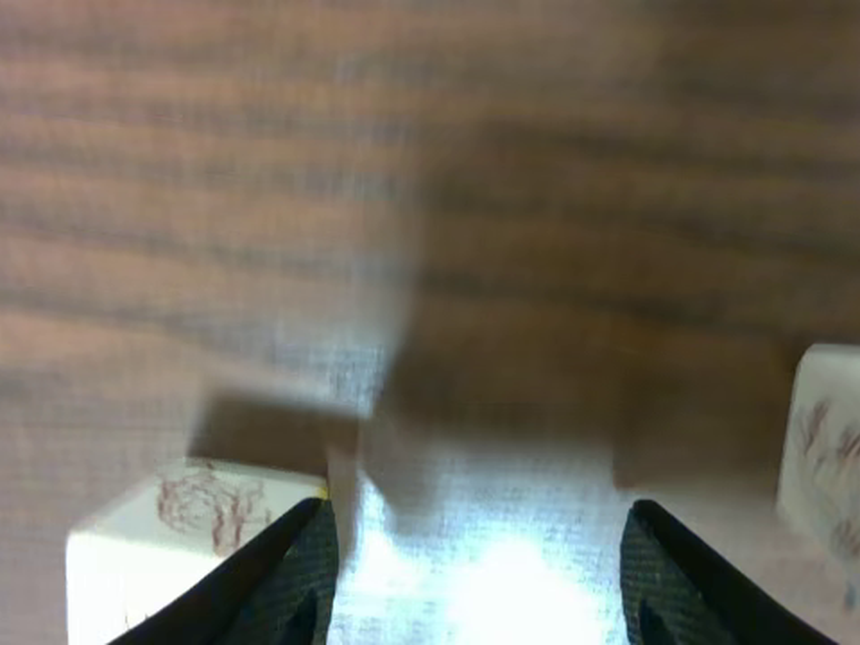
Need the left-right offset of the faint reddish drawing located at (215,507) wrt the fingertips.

It's 0.044 m to the left.

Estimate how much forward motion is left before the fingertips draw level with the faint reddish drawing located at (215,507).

Something like 0.005 m.

